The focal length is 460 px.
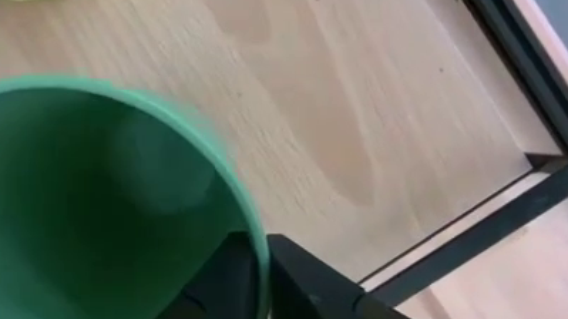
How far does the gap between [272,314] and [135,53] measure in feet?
0.508

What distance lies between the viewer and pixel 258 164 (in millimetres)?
217

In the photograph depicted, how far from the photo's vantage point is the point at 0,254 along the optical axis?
12.4 cm

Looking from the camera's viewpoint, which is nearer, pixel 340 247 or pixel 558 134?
pixel 340 247

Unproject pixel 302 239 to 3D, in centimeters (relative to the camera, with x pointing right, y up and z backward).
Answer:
(0.8, -3.8, -22.1)

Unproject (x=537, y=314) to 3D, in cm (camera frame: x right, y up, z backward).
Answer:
(19.8, -12.2, -38.8)

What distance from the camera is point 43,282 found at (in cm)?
13.4

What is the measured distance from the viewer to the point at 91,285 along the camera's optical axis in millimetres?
148

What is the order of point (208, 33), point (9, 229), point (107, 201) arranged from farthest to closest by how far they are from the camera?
1. point (208, 33)
2. point (107, 201)
3. point (9, 229)

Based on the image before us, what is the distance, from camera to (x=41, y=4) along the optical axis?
0.674 feet

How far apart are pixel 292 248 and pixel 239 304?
29 millimetres

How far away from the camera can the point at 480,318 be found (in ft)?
1.266

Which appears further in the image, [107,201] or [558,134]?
[558,134]

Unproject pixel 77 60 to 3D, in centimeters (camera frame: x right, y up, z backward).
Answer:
(-9.7, 4.7, -20.9)

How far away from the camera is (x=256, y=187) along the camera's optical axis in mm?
218

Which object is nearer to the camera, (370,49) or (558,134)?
(370,49)

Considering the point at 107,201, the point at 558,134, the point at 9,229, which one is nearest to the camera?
the point at 9,229

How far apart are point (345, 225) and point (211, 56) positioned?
100 mm

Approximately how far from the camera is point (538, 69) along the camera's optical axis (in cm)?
36.1

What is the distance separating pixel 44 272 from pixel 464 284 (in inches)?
13.18

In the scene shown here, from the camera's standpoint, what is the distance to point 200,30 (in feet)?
0.696

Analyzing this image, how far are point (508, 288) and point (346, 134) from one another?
0.821ft

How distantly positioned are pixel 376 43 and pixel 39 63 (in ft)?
0.512
